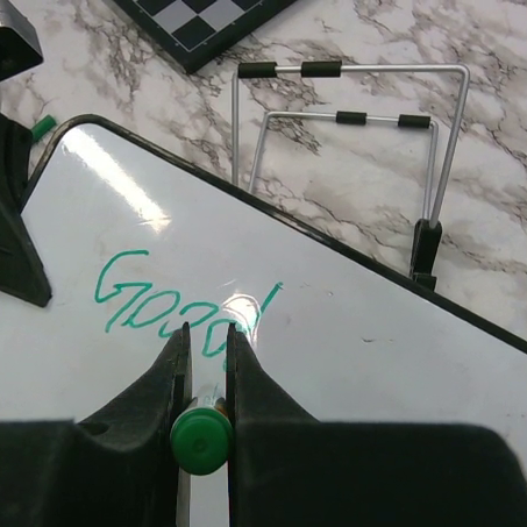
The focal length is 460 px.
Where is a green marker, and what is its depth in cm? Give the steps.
Position in the image: (200, 431)
Edges: (171, 441), (230, 423)
Apparent size = √((230 - 171)² + (441 - 423)²) = 62 px
Physical size ≈ 1.0 cm
Distance from the camera = focal length × physical size / apparent size = 460 × 1.0 / 62 = 7.4 cm
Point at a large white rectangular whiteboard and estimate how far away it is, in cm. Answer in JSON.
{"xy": [149, 243], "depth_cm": 26.8}
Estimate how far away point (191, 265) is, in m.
0.262
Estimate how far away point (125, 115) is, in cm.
46.2
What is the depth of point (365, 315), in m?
0.241
